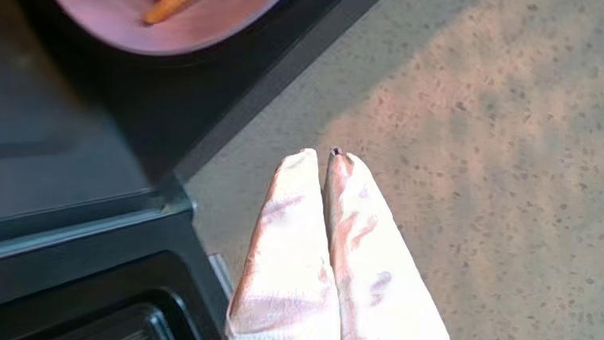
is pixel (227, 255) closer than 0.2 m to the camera no
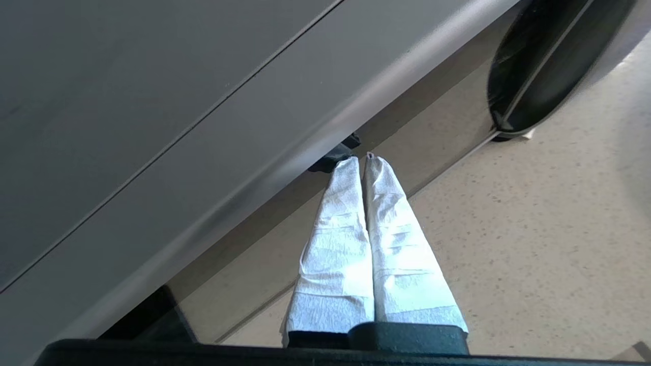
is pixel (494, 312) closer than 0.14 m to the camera no
